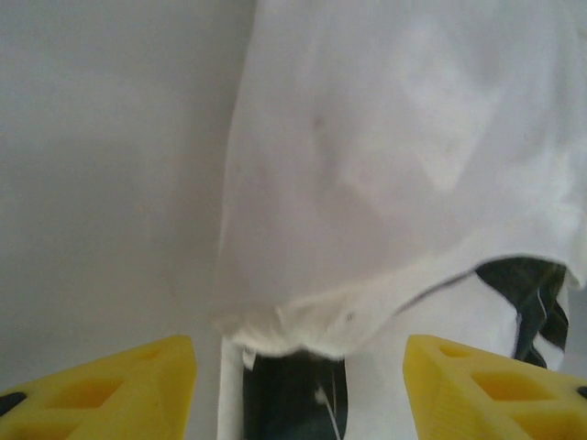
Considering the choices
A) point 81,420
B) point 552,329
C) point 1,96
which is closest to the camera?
point 81,420

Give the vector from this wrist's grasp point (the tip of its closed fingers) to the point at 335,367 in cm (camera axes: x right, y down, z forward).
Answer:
(1.2, 1.3, 2.2)

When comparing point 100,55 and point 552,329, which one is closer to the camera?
point 100,55

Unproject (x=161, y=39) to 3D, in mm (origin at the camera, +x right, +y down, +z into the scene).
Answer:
(-37, -51, 101)

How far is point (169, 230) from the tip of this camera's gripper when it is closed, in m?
0.052

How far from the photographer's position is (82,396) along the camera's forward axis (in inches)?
2.79

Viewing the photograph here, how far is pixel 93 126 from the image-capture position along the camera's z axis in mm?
95

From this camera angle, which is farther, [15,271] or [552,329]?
[552,329]

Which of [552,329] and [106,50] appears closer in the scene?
[106,50]

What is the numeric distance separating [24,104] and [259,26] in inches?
2.73

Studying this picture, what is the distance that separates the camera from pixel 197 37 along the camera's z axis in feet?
0.347

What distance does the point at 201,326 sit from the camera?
115 mm

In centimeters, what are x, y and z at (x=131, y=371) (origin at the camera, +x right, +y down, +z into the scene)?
(-3.3, 3.1, 7.3)

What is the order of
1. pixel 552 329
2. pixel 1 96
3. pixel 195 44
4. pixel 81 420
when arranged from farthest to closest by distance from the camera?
pixel 552 329 → pixel 195 44 → pixel 1 96 → pixel 81 420

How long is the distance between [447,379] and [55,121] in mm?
109

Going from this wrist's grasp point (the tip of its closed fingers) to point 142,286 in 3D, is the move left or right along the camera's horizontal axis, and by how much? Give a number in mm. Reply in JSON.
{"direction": "left", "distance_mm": 46}

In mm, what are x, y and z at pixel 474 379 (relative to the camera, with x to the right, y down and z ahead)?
(35, 31, 70)

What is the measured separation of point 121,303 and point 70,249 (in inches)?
0.81

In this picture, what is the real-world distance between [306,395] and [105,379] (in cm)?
6.2

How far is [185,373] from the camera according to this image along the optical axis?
0.088 metres

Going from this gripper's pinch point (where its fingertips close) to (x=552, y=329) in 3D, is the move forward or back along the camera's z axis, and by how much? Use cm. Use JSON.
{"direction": "forward", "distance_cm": 8.8}

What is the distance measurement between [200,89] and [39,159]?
1.84 inches

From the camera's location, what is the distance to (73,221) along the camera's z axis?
0.095 m

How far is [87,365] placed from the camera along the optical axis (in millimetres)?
75

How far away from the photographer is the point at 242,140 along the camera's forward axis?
11.2cm

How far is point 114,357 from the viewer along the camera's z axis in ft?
0.256
